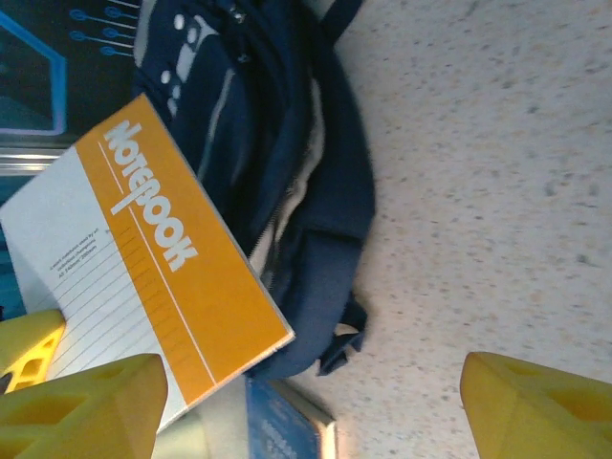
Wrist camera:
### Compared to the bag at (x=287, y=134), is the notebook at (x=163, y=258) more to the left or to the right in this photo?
Left.

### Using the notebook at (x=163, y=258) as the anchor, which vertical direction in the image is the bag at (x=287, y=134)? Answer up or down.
Up.

